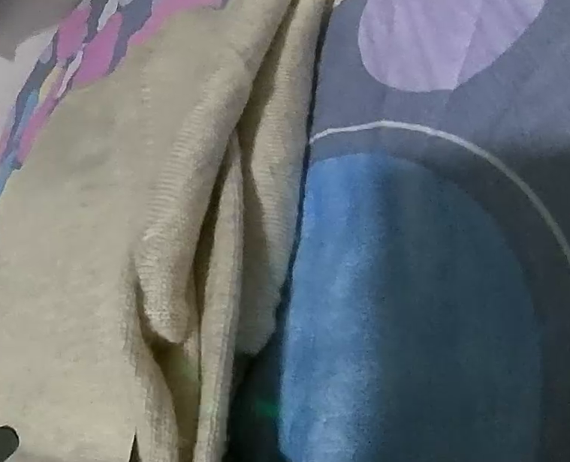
Prompt: The point at (465, 250) is how far from the camera (inches)? A rough figure will do. Tell me briefly.
Response: Close to 4 inches.

Prompt: Please compute the straight-line distance between the point at (104, 206) and the point at (504, 184). Report lengths in inches. A rough figure will do. Tell me briefly.
Response: About 6 inches apart.

Prompt: Please compute the straight-line distance between the point at (310, 99) and the point at (248, 391). Report lengths in inches. A rough figure will do. Tell me briefly.
Response: 4 inches

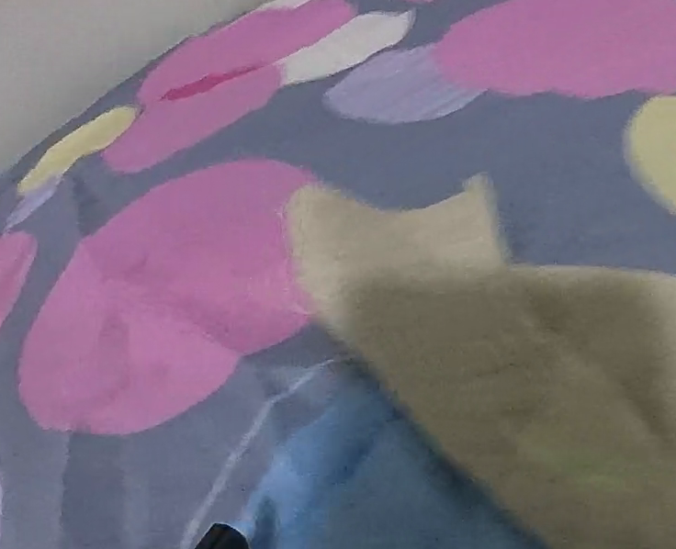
Prompt: The point at (336, 6) is how far from the camera (inches)? A rough figure will do. Tell me briefly.
Response: Close to 16 inches.

Prompt: Please compute the straight-line distance between the point at (336, 6) and the point at (548, 118). Report lengths in inches. A rough figure will do. Tell me briefly.
Response: About 11 inches apart.

Prompt: Please compute the straight-line distance between the point at (131, 273) and the point at (489, 263). Report lengths in inches. A rough figure will do. Tell me briefly.
Response: 6 inches

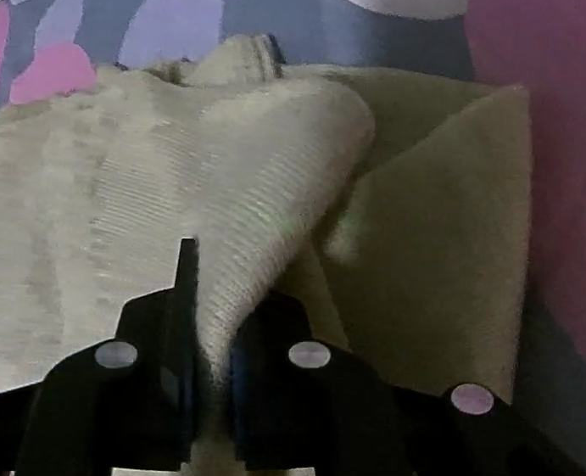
Prompt: The point at (547, 355) is how far from the camera (inches)? A rough figure will do. Tell me briefly.
Response: Close to 4 inches.

Prompt: Please compute the straight-line distance between the point at (547, 355) and the point at (11, 299). Report lengths in inches. A rough figure will do. Tell me briefly.
Response: About 8 inches apart.

Prompt: Please compute the straight-line distance between the point at (135, 343) and the point at (307, 31). Report lengths in inches. A rough figure will do. Tell me briefly.
Response: 4 inches

